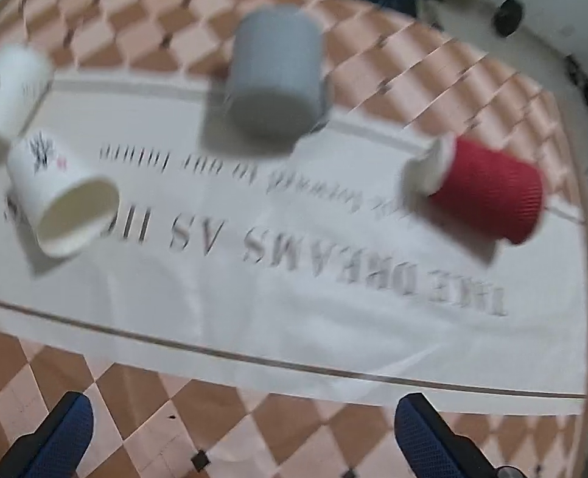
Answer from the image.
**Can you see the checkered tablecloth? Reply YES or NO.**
YES

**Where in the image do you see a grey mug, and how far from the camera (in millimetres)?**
(277, 75), 257 millimeters

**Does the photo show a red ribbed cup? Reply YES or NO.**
YES

